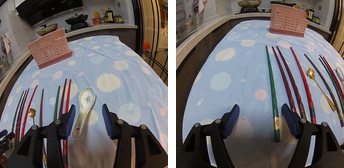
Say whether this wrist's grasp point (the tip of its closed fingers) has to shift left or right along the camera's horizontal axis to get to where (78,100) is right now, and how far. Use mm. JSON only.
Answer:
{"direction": "left", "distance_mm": 23}

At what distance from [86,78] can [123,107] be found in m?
0.128

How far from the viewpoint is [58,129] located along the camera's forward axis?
68 millimetres

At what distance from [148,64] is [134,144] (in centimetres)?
112.8

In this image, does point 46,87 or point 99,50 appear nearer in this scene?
point 46,87

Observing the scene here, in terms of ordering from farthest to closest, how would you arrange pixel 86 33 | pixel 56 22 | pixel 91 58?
pixel 56 22
pixel 86 33
pixel 91 58

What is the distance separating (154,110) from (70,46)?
52.9cm

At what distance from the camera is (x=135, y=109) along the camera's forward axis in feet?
0.428

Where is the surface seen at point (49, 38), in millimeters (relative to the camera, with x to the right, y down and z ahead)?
(-148, -194, 277)

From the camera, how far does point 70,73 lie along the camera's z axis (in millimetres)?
264

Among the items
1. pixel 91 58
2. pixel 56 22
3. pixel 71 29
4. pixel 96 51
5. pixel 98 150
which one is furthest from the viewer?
pixel 56 22

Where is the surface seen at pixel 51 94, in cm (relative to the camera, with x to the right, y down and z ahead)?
(-9.4, 3.1, 21.7)

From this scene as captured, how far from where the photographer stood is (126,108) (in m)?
0.140

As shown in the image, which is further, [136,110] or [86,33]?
[86,33]

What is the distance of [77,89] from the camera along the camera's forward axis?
0.207m

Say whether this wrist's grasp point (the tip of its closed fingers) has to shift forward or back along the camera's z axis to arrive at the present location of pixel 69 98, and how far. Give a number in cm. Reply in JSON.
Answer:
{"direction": "forward", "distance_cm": 6.5}

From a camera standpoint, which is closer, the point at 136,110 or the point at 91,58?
the point at 136,110

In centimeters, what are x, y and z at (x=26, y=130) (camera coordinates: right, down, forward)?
(-15.8, 12.2, 14.8)

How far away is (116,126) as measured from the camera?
69 mm

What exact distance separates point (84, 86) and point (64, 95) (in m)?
0.058

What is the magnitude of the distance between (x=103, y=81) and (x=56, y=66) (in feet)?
0.733

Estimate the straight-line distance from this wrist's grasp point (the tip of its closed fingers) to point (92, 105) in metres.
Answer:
0.037

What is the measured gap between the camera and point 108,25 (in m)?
0.666

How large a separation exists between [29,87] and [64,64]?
0.588ft

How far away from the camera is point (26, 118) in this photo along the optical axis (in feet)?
0.575

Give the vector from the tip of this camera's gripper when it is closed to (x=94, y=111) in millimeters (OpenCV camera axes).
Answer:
(12, 14, 26)

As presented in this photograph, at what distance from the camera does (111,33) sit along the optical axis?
2.408 feet
